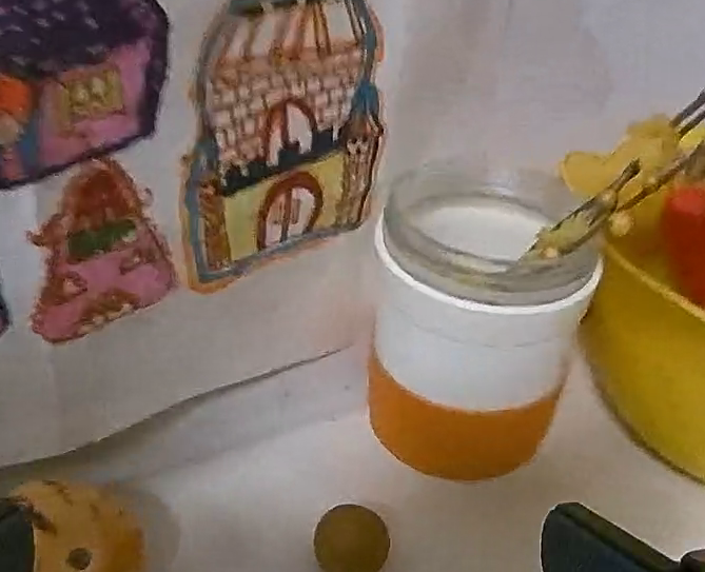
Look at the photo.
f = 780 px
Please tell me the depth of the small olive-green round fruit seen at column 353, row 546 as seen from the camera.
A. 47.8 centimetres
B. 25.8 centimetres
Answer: B.
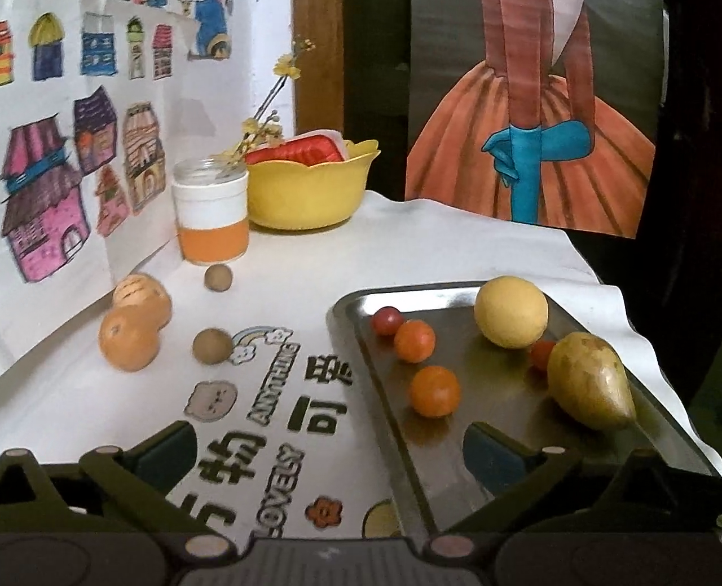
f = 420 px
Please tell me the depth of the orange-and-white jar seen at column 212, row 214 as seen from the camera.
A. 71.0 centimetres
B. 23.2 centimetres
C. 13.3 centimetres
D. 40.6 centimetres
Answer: D.
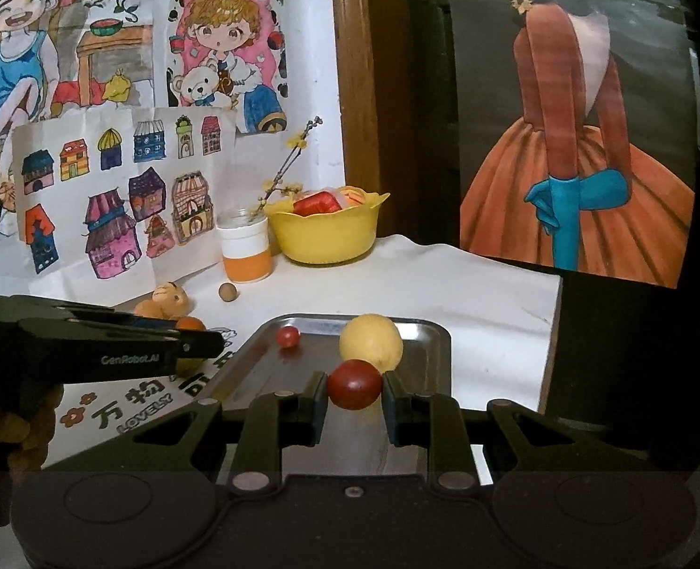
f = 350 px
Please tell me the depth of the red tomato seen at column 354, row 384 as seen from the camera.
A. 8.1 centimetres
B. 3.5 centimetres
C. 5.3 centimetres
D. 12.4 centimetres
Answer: D.
